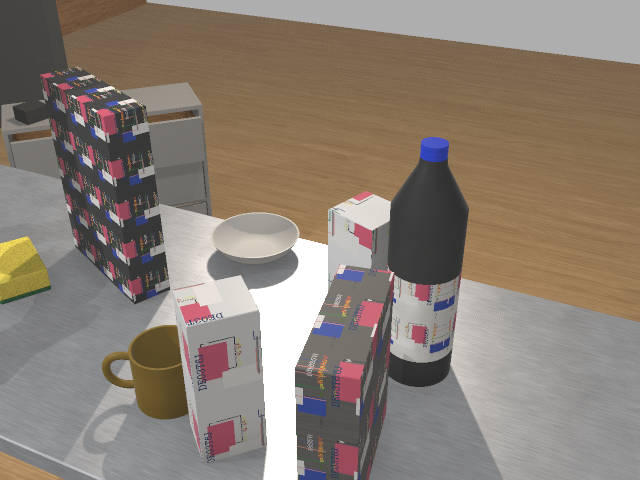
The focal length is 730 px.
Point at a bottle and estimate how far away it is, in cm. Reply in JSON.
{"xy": [426, 267], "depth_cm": 81.8}
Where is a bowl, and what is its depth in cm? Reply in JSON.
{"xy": [255, 237], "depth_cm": 120.9}
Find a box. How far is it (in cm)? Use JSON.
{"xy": [108, 180], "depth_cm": 96.8}
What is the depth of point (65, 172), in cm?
110.0
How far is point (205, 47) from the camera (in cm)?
515.0
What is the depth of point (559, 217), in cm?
308.9
